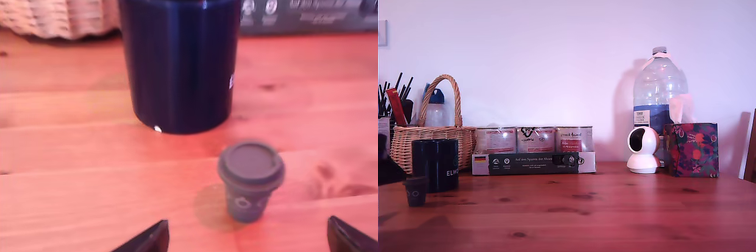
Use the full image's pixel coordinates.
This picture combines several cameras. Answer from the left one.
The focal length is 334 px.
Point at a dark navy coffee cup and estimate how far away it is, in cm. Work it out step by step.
Pixel: (179, 55)
Endpoints: (125, 54), (235, 54)
Size in pixels = 235 - 125 = 110 px
Physical size: about 7.5 cm
Distance = focal length * physical size / size in pixels = 334 * 7.5 / 110 = 22.8 cm
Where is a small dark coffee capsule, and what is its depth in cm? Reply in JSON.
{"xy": [250, 180], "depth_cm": 16.5}
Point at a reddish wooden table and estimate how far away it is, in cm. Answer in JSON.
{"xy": [377, 107], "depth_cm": 29.7}
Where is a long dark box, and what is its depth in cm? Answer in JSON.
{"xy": [327, 11], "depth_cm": 39.0}
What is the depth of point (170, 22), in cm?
19.3
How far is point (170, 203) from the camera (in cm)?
20.1
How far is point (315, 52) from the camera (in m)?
0.37
